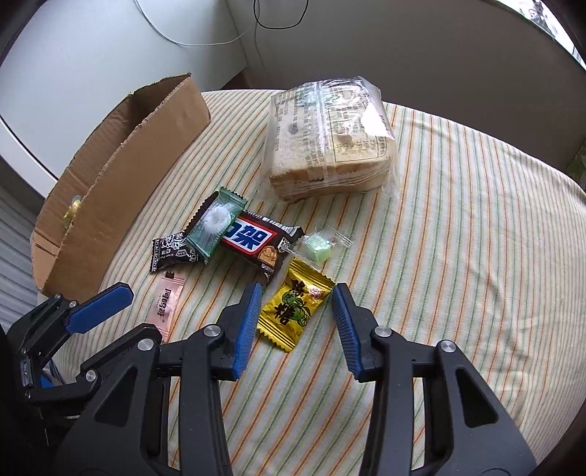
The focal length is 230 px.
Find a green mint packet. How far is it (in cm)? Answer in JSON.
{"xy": [204, 237], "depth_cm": 13.2}
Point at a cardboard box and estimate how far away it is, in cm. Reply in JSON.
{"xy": [119, 166], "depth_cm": 13.8}
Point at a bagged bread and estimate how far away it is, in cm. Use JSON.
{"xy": [330, 139], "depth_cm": 12.5}
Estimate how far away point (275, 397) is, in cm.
10.1
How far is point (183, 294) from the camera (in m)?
0.139
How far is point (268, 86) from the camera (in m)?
0.629
